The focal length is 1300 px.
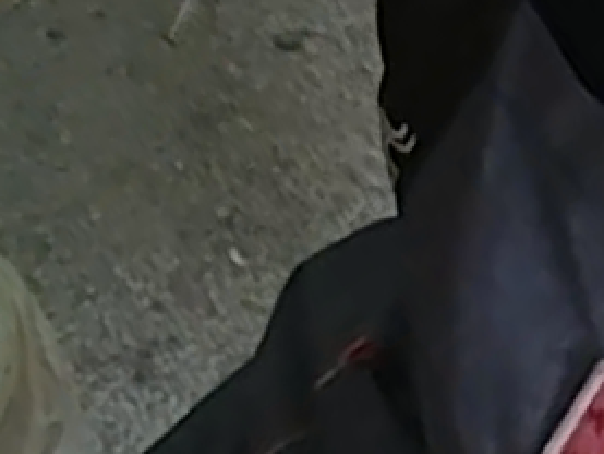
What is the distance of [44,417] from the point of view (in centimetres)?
82.9

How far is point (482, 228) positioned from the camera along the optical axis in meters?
0.30

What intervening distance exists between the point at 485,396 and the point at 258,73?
128.7 centimetres

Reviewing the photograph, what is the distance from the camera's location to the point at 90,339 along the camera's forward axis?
4.315 feet

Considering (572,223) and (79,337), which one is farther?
(79,337)

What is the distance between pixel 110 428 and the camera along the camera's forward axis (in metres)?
1.25

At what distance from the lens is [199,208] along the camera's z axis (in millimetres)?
1469

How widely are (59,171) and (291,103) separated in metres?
0.28

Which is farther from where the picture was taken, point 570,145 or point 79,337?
point 79,337

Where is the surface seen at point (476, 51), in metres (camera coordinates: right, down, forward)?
(0.038, -0.039, 0.291)

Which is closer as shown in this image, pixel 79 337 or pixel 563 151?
pixel 563 151

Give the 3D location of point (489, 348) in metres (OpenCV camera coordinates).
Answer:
(0.044, 0.028, 0.317)

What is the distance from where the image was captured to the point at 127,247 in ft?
4.53

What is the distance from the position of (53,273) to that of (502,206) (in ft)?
3.61

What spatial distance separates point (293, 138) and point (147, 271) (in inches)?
8.60

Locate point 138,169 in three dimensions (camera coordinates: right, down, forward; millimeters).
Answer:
(-183, -64, 1444)

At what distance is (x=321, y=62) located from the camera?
149.7cm

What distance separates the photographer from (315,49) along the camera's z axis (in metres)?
1.53

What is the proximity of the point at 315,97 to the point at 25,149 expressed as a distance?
0.33 m

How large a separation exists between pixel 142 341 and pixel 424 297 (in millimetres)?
993

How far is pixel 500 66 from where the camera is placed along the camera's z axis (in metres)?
0.28
